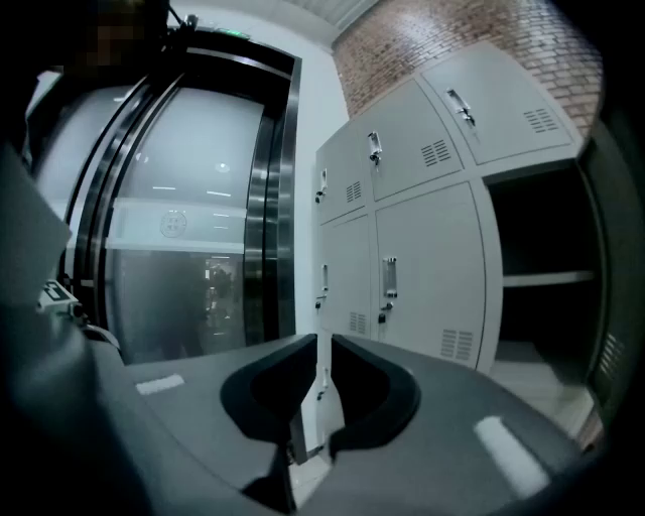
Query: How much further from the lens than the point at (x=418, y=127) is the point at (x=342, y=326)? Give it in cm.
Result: 22
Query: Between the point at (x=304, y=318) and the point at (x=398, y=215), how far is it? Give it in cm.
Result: 57
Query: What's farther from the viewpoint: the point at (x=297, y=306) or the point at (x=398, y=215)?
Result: point at (x=297, y=306)
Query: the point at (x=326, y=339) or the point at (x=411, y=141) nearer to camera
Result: point at (x=411, y=141)
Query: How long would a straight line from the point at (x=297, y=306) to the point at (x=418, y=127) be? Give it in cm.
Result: 80
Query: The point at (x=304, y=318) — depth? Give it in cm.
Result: 66
